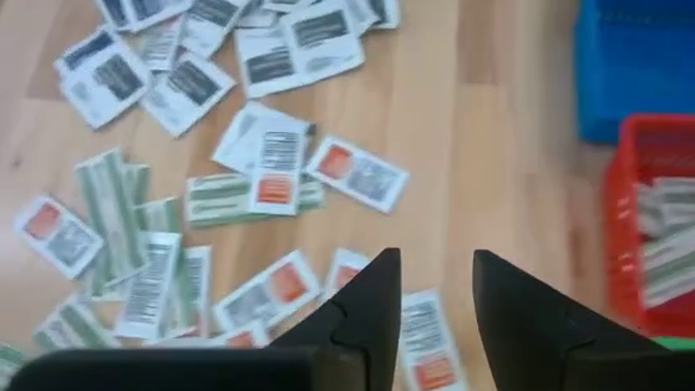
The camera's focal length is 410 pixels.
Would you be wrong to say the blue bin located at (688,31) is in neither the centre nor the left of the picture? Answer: no
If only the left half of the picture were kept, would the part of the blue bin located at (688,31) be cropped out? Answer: yes
